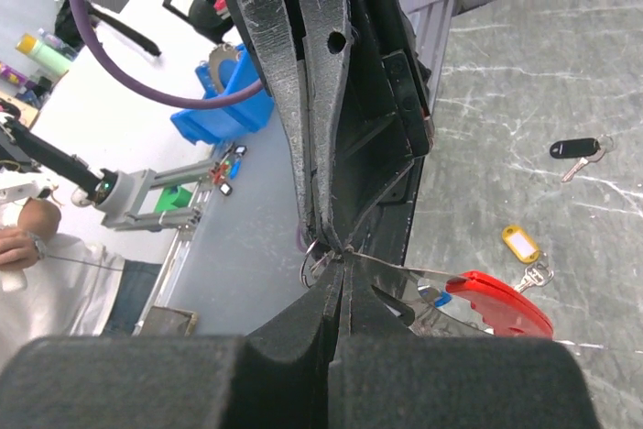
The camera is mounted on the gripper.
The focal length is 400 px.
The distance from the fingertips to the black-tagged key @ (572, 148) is 37.8 centimeters.
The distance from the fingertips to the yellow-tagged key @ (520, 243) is 31.6 centimeters.
